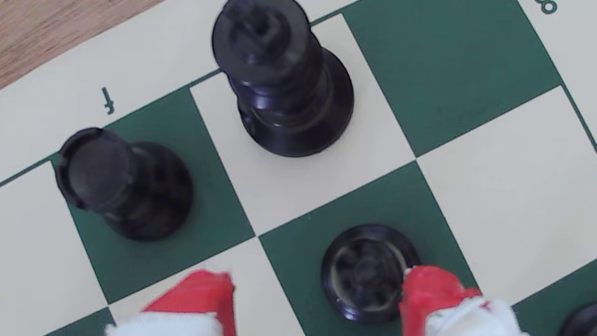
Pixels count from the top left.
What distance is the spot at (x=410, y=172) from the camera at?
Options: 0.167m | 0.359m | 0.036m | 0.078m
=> 0.167m
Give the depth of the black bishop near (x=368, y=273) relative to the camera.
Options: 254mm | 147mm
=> 147mm
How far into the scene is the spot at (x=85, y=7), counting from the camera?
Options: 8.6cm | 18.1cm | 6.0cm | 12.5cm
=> 18.1cm
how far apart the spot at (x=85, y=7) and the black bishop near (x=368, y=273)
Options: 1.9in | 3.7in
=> 3.7in
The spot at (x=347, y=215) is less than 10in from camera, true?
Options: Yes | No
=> Yes
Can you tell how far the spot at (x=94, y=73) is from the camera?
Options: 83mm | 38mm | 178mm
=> 178mm
